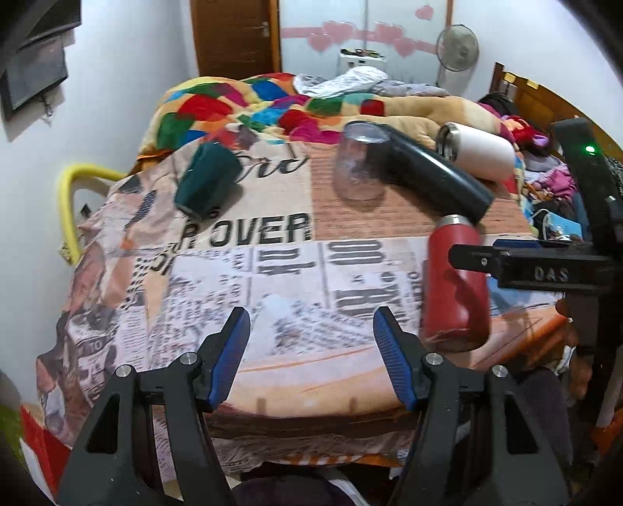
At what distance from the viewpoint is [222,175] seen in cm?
26.8

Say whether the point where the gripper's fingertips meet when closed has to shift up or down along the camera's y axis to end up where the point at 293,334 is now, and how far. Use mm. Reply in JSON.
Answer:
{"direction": "down", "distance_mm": 38}

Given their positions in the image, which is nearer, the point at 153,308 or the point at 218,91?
the point at 153,308

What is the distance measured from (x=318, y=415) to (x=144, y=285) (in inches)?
11.71

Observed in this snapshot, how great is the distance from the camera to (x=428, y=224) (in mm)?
270

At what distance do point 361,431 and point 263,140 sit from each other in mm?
541

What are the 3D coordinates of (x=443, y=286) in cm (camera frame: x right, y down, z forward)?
(10.4, 2.8, 17.0)

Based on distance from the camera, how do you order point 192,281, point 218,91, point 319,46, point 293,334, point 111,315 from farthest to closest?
point 319,46 > point 218,91 > point 111,315 > point 192,281 > point 293,334

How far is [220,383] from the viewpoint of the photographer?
0.230ft

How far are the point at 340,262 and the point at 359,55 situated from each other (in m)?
1.86

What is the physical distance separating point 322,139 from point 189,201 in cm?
41.8

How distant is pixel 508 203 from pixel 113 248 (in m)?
0.69

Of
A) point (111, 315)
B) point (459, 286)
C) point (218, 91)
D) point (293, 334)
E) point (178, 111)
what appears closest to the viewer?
point (459, 286)

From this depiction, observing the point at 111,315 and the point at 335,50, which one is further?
the point at 335,50

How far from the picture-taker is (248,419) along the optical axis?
0.16 meters

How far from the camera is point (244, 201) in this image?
0.994ft

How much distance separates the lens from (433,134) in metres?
0.57

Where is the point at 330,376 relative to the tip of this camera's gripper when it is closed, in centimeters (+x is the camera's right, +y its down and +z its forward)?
(1.5, 6.7, 4.6)

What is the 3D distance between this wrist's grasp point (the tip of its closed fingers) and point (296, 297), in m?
0.09

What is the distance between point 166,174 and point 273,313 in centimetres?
53.8

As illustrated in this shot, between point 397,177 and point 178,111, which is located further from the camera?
point 178,111

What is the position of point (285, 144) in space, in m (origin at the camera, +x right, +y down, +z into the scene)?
(-0.064, -0.251, 0.526)

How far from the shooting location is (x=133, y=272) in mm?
332

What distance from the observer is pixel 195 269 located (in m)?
0.24

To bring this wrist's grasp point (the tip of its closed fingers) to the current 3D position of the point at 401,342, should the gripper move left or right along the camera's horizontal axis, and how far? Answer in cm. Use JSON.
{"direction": "right", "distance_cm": 3.6}

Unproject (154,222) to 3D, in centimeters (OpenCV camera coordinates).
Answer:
(-32.5, -5.8, 41.2)

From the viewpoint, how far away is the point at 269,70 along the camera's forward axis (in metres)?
2.02
